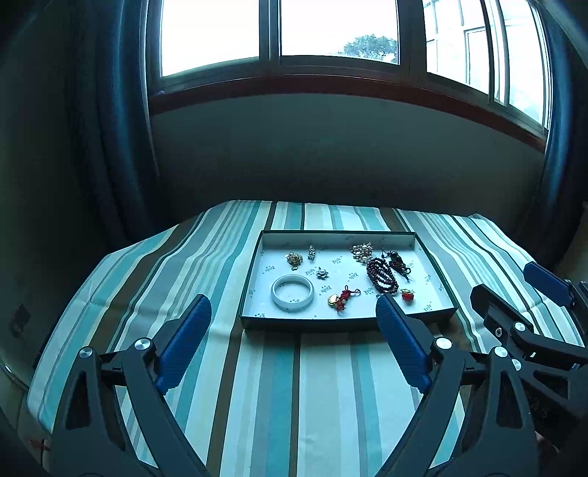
Query: Camera distance of point x=217, y=72? (Unit: centimeters) Leave out the unit.
Result: 68.2
Query: Point x=258, y=260 is it farther from camera than point x=251, y=185? (Y/N)
Result: N
Query: Need to know if point x=409, y=185 is further from the camera than point x=322, y=291. (Y/N)
Result: Y
Query: Tell me the distance from the viewpoint to point x=385, y=159. (Unit: centimeters) Leave out the unit.
Result: 77.7
Query: camera to point x=281, y=128 distance pls
(Unit: centimeters) Leave out the unit.
Result: 74.3
Query: distance from point x=409, y=185 to point x=217, y=72? (Unit: centimeters) Leave out the unit.
Result: 90.7
Query: I'd like to know the distance between point x=385, y=159 and point x=258, y=260. (Unit: centimeters) Leave out the unit.
Result: 64.6
